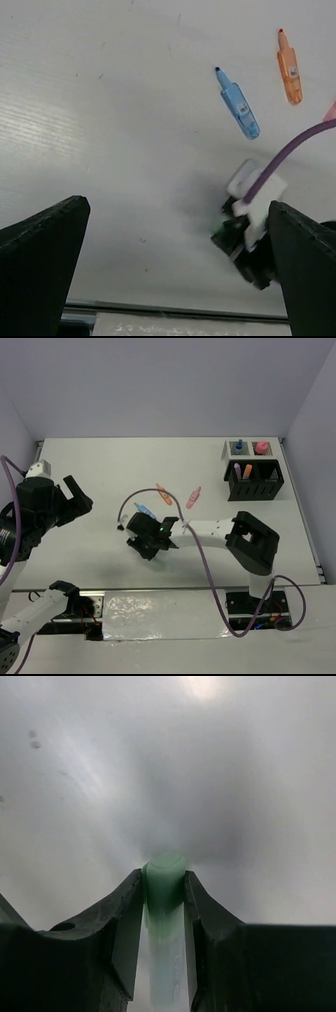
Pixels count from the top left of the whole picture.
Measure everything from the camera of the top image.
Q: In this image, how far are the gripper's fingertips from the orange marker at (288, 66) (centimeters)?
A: 42.1 cm from the fingertips.
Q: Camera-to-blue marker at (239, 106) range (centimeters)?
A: Approximately 47.2 cm.
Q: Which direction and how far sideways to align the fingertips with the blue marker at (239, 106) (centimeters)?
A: Probably 7.3 cm right.
